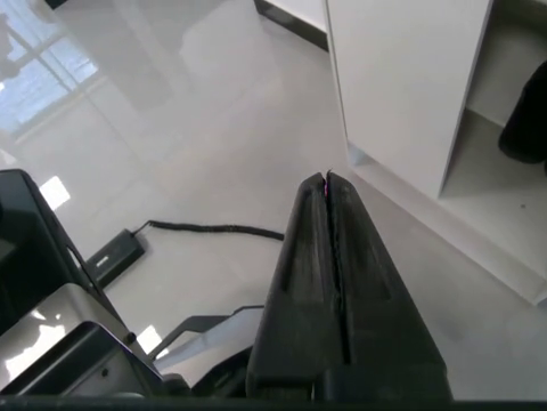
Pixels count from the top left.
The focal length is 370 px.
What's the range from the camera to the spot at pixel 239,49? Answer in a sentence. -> The depth is 1364 mm.
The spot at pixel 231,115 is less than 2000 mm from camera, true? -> Yes
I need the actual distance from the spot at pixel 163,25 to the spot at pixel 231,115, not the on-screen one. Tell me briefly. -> Straight line: 667 mm.
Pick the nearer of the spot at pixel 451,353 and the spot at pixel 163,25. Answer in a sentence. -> The nearer one is the spot at pixel 451,353.
